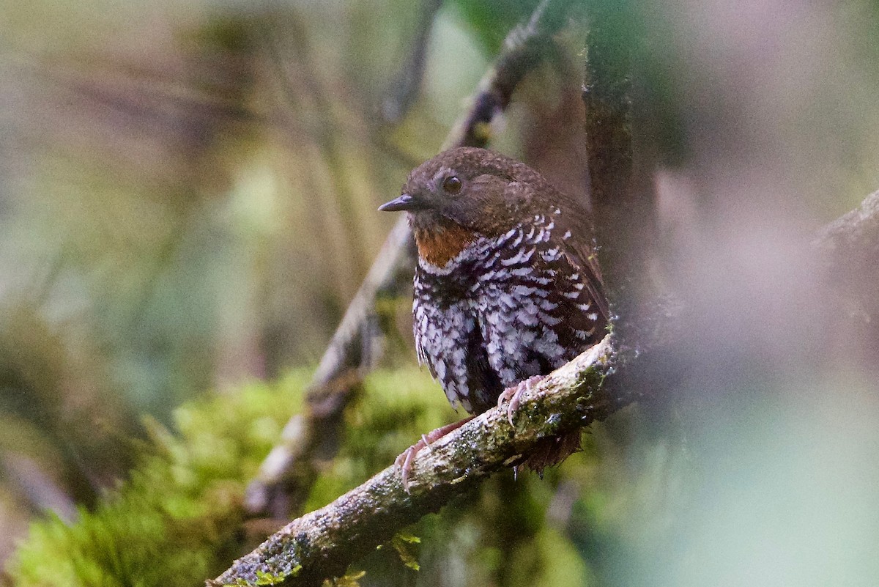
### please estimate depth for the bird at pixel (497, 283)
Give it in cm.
about 25.6 cm

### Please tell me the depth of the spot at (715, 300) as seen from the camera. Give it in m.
about 0.216 m

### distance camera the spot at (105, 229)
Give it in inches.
about 13.4 in

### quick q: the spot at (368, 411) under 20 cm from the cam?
no

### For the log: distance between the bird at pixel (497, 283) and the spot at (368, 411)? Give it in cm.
about 8.7 cm

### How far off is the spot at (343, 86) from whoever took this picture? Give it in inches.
about 13.2 in

